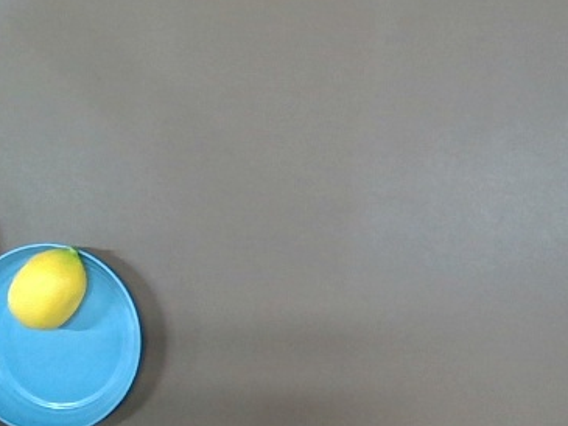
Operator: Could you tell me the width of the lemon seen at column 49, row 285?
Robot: ~0.082 m
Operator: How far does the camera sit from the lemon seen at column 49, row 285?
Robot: ~0.583 m
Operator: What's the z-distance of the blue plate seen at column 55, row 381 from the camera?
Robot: ~0.635 m
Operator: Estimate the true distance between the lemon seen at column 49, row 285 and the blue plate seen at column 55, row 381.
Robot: ~0.118 m
